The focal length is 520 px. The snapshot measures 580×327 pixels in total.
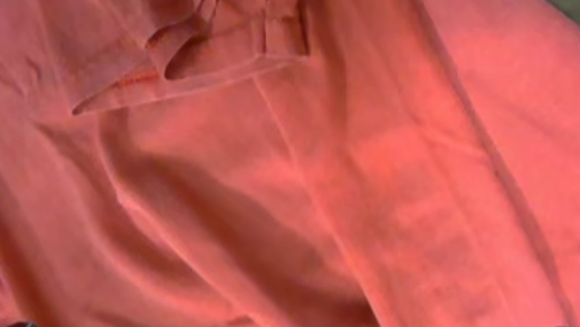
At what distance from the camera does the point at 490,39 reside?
0.186 m

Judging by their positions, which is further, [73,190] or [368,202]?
[73,190]

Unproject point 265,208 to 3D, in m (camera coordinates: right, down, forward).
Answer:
(-0.011, 0.019, 0.224)

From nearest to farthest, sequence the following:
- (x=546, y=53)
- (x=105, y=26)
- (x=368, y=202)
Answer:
(x=546, y=53) → (x=368, y=202) → (x=105, y=26)

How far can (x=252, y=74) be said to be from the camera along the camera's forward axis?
8.75 inches

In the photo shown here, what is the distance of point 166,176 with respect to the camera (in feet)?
0.779

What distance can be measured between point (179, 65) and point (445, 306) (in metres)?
0.147

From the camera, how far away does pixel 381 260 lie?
20.8 cm

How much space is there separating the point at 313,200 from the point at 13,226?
0.166 metres

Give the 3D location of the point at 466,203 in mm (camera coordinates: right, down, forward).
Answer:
(66, 15, 196)

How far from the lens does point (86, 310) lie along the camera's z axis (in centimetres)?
26.2

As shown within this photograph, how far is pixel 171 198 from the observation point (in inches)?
9.31

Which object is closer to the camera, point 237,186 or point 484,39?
point 484,39

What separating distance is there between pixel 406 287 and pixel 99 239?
14.7 cm

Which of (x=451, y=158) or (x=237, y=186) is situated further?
(x=237, y=186)

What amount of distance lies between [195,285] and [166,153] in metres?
0.061

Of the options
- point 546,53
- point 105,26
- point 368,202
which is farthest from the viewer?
point 105,26

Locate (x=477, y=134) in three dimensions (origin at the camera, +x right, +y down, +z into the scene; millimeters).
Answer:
(69, -11, 193)

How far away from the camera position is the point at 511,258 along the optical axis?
0.627 feet

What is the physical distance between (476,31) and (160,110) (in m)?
0.137

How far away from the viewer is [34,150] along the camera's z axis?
0.866ft

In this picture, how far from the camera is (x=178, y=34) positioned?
21.6cm

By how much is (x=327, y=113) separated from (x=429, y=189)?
5.0 centimetres
